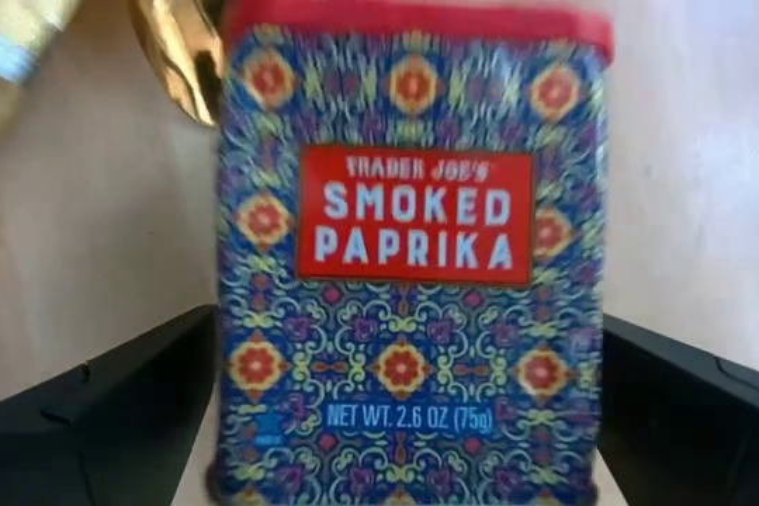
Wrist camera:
Query: Determine how far the end effector tips are from the smoked paprika tin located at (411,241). Tell me briefly.
Result: Estimated at 0.045 m.
